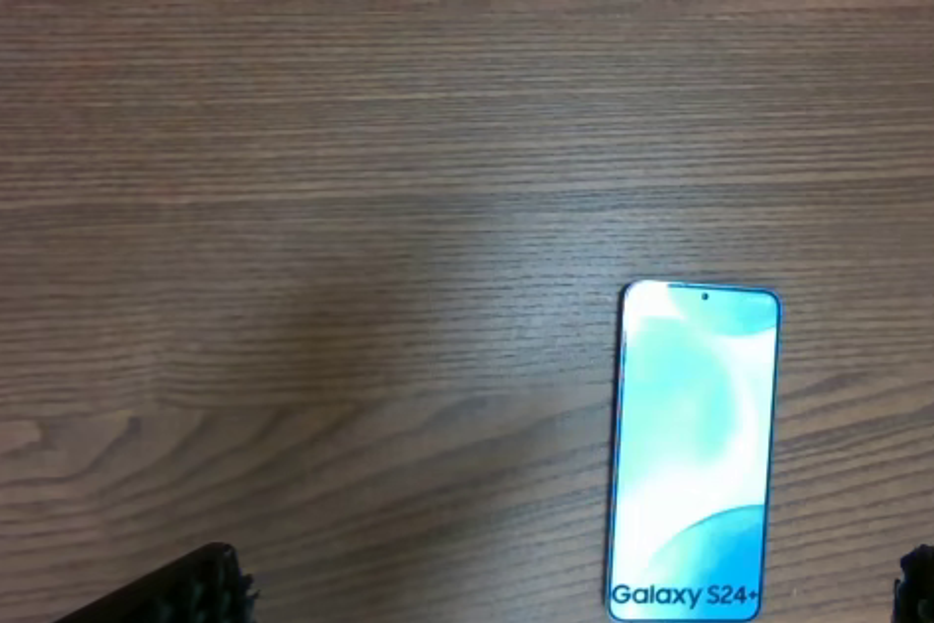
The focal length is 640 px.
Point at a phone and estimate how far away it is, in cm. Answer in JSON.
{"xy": [700, 344], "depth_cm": 29.4}
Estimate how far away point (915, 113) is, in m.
0.314
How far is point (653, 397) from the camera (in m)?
0.292
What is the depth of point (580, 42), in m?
0.292
